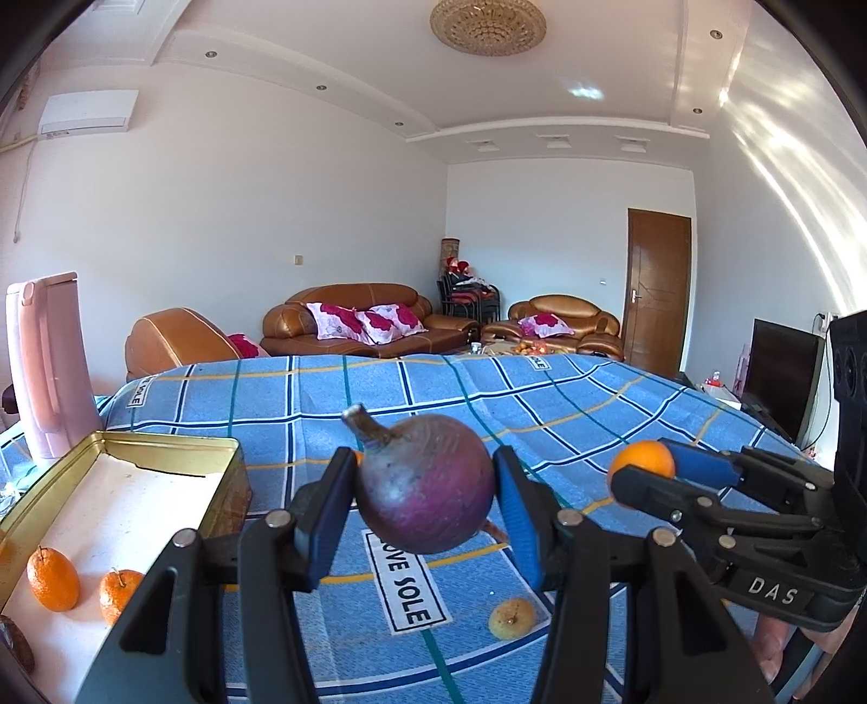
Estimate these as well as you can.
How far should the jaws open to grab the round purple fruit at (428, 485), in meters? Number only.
0.045
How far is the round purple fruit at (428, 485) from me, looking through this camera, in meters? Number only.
0.093
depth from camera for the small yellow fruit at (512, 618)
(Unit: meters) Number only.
0.136
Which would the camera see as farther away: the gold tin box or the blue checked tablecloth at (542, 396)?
blue checked tablecloth
